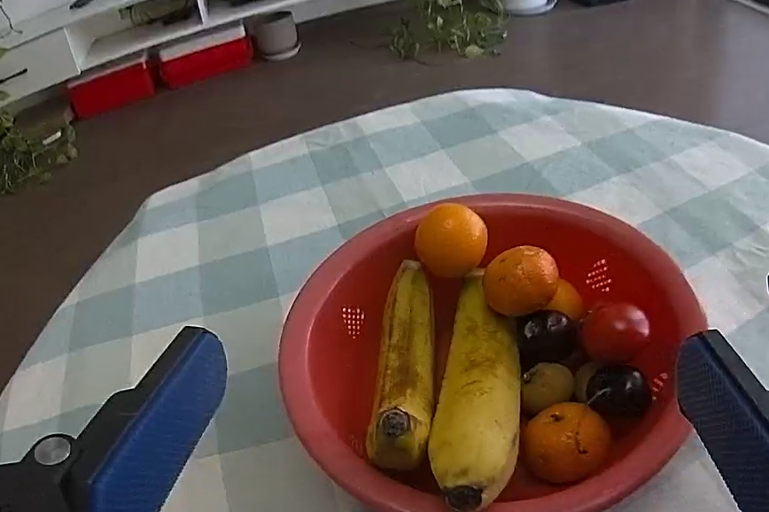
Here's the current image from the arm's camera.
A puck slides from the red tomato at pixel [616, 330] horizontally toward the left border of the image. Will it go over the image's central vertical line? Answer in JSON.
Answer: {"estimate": "yes"}
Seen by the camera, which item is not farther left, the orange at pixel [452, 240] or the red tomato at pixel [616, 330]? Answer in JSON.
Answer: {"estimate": "the red tomato"}
